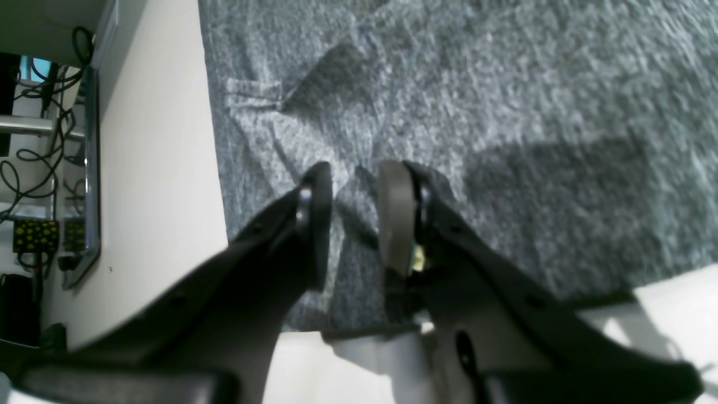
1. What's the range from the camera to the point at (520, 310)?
5.8 centimetres
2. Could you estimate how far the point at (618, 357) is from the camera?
4.7 centimetres
